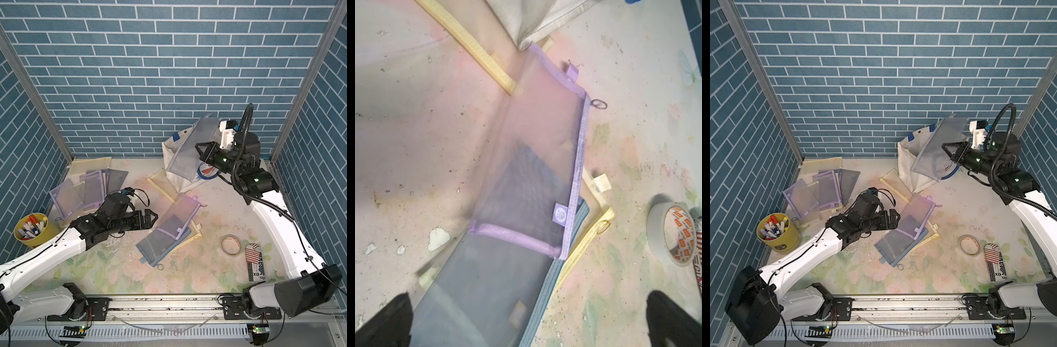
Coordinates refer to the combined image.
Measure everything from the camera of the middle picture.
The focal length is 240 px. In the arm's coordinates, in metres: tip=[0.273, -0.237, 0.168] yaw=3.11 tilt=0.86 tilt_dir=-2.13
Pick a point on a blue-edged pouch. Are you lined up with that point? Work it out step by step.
Blue-edged pouch: pixel (483, 293)
Going straight down, the gripper lands at: (445, 253)
Error right in the image ~ 0.039 m
Error up in the image ~ -0.037 m
Image right, in the arm's axes = (cos(yaw), sin(yaw)) = (cos(3.11), sin(3.11)) = (-1.000, 0.032)
Image up, in the arm's axes = (-sin(yaw), cos(yaw)) = (-0.032, -1.000)
Move = error right * image right + error up * image up = 0.039 * (-1.000, 0.032) + (-0.037) * (-0.032, -1.000) = (-0.038, 0.038) m
Goal = tip + move = (0.273, -0.237) + (-0.038, 0.038) = (0.235, -0.199) m
Distance to move = sqrt((-0.038)**2 + 0.038**2) = 0.054 m
Lined up (within 0.02 m)? 0.054 >= 0.02, so no
